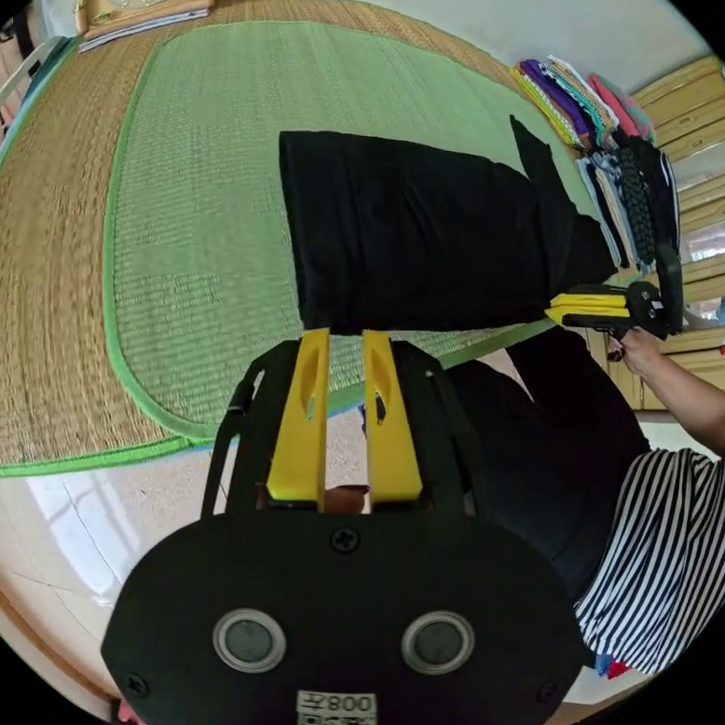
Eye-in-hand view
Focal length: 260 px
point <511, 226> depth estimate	32.0 cm.
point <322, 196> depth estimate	21.9 cm.
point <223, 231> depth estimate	20.1 cm.
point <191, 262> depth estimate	19.0 cm.
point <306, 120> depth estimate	23.2 cm.
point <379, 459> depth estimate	7.3 cm.
